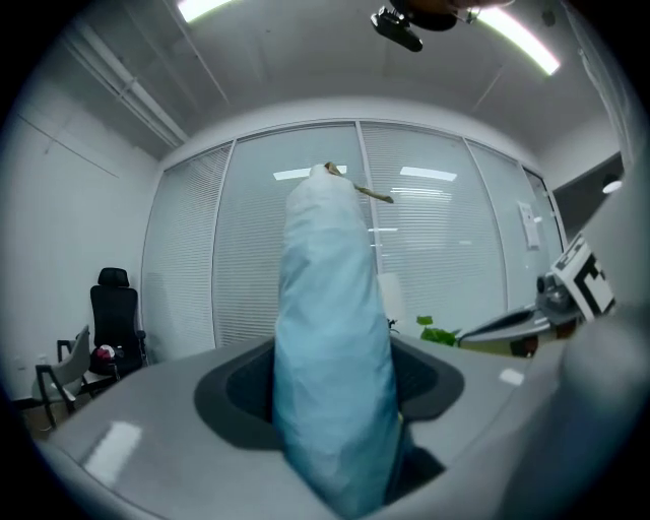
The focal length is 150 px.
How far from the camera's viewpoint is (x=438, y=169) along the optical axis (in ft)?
3.099

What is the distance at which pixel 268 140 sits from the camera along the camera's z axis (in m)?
1.060

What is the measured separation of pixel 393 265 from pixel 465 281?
54.8cm

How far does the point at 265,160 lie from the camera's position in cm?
102.2

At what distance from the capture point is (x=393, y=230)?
0.888 meters

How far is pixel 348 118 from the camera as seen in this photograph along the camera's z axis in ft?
3.393

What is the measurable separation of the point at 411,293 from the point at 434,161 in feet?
3.445

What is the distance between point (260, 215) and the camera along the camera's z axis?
3.108ft

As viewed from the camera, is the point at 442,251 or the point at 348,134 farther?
the point at 348,134

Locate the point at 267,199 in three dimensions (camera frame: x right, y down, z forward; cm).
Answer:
(-41.0, -40.8, 96.4)

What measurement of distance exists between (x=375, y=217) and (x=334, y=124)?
3.072 ft

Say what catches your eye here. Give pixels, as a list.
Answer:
- umbrella (331,335)

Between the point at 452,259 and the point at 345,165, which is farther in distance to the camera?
the point at 345,165

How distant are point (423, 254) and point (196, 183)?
1.888 m

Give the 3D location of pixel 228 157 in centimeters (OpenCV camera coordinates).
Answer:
(-86.3, -87.9, 104.1)

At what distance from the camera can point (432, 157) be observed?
3.159 feet

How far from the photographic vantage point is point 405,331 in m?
0.795

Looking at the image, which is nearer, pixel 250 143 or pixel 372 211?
pixel 372 211
